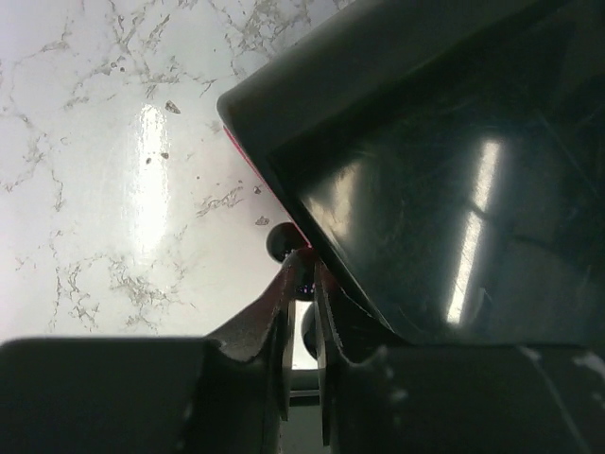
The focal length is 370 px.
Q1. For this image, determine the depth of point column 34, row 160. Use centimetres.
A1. Looks like 24.9 cm.

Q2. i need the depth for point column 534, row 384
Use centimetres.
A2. Its depth is about 3.2 cm.

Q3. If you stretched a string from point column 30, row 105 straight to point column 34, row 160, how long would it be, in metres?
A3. Estimated: 0.036 m.

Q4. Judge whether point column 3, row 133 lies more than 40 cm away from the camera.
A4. nope

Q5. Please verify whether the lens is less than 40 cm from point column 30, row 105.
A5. yep

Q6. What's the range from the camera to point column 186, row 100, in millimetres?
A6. I'd estimate 257 mm.

